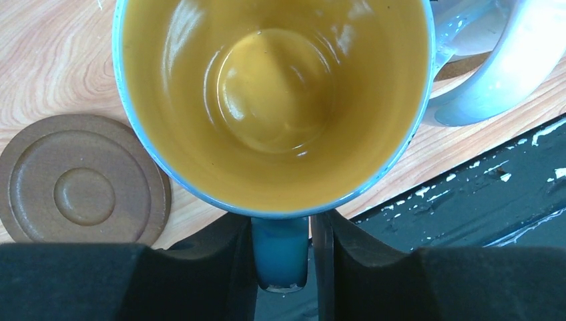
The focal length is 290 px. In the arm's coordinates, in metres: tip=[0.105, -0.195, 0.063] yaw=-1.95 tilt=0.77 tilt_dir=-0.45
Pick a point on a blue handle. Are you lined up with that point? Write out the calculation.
Blue handle: at (280, 251)
Where the gripper would land, going straight down: (286, 199)
Error right in the image ≈ -0.004 m
Error up in the image ≈ -0.009 m
Image right, in the arm's axes = (cos(yaw), sin(yaw)) = (cos(-1.95), sin(-1.95)) = (-0.370, -0.929)
Image up, in the arm's axes = (-sin(yaw), cos(yaw)) = (0.929, -0.370)
Move = error right × image right + error up × image up = -0.004 × (-0.370, -0.929) + (-0.009) × (0.929, -0.370) = (-0.007, 0.007) m
New position = tip + move = (0.105, -0.195) + (-0.007, 0.007) = (0.098, -0.188) m
Distance to move = √((-0.007)² + 0.007²) = 0.010 m
Lined up (within 0.02 m)? 0.010 < 0.02, so yes
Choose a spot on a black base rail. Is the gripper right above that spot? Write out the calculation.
Black base rail: at (467, 200)
Where the gripper would land, going straight down: (286, 199)
Error right in the image ≈ 0.137 m
Error up in the image ≈ -0.014 m
Image right, in the arm's axes = (cos(yaw), sin(yaw)) = (cos(-1.95), sin(-1.95)) = (-0.370, -0.929)
Image up, in the arm's axes = (-sin(yaw), cos(yaw)) = (0.929, -0.370)
Move = error right × image right + error up × image up = 0.137 × (-0.370, -0.929) + (-0.014) × (0.929, -0.370) = (-0.064, -0.122) m
New position = tip + move = (0.105, -0.195) + (-0.064, -0.122) = (0.041, -0.317) m
Distance to move = √((-0.064)² + (-0.122)²) = 0.138 m
Lined up (within 0.02 m)? 0.138 ≥ 0.02, so no
